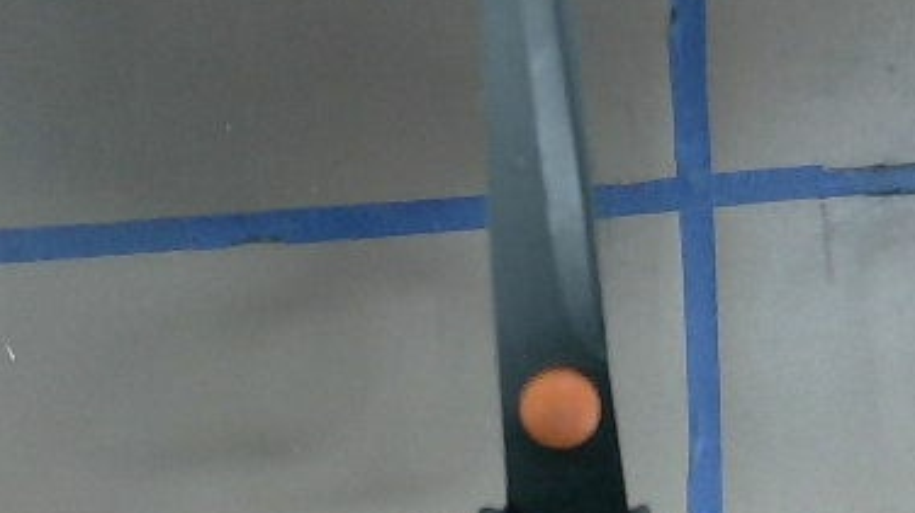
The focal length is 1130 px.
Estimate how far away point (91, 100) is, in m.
0.303
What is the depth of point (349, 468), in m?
0.329
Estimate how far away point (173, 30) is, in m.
0.300
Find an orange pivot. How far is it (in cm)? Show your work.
Pixel: (560, 409)
Edge pixels: (519, 409), (602, 409)
Size in the image = 602 − 519 = 83 px
True size ≈ 1.0 cm
Depth = focal length × true size ÷ size in the image = 1130 × 1.0 ÷ 83 = 13.6 cm
